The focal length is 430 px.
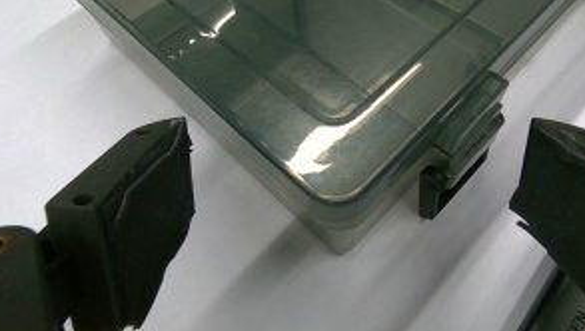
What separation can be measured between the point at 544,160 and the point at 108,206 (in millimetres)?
74

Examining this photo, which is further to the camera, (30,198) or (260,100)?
(30,198)

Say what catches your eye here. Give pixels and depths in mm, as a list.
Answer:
- black latch [452, 178]: 103 mm

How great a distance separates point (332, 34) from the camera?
0.336 ft

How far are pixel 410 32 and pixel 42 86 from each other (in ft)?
0.45

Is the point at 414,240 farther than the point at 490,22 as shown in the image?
Yes

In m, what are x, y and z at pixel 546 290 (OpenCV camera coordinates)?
(0.064, 0.031, 0.105)

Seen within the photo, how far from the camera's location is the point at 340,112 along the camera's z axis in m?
0.09

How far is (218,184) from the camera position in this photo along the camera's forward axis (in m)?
0.14

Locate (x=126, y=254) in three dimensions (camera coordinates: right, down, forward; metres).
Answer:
(-0.025, 0.013, 0.068)

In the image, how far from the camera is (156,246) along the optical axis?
76 millimetres

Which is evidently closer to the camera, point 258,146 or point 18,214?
point 258,146

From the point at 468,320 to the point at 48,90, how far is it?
0.522 ft

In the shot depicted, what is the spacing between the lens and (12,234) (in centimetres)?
6.6

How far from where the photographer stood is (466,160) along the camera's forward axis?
10.3 cm

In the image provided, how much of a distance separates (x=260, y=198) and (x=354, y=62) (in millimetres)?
54

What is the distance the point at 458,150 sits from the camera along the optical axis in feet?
0.32

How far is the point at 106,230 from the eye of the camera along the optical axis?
6.5 centimetres
